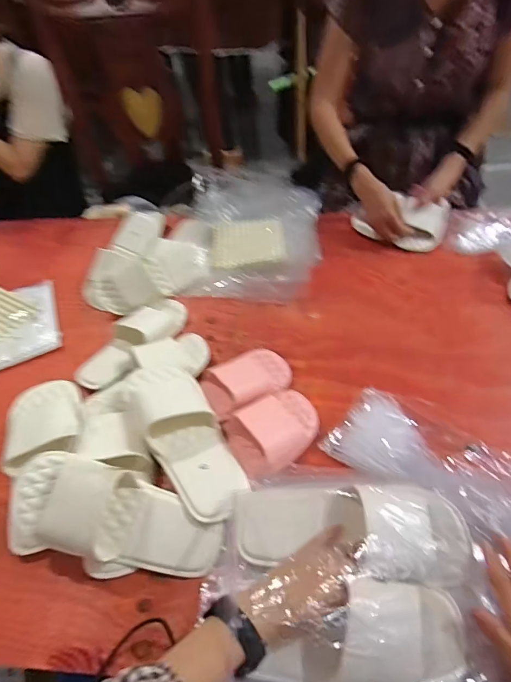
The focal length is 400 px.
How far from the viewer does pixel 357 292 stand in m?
0.799

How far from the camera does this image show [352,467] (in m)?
0.563

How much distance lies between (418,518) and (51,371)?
66.2cm

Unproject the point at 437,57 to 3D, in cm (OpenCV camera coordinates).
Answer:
(37.5, -58.2, 81.6)

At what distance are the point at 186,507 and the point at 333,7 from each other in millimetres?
975

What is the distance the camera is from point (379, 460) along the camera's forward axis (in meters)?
0.559

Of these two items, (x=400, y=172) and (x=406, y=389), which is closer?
(x=406, y=389)

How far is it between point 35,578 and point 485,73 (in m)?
1.204

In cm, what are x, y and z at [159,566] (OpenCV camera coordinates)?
(-12.3, 29.1, 51.5)

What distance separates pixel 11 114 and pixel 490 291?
123.6 centimetres

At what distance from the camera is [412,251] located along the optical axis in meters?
0.866

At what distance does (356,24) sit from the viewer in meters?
0.830

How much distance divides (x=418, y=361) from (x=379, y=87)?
2.101 ft

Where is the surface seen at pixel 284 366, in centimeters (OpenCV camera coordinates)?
(5.1, 4.4, 68.1)

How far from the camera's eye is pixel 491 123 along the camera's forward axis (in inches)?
34.95

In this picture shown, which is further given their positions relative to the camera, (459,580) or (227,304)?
(227,304)

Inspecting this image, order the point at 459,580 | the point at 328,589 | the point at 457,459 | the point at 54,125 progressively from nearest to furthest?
the point at 328,589 → the point at 459,580 → the point at 457,459 → the point at 54,125

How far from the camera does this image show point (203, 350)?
2.341ft

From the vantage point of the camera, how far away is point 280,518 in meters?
0.512

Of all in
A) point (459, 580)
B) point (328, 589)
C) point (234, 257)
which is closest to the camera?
point (328, 589)

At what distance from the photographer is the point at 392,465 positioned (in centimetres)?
54.9

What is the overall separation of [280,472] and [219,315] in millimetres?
359
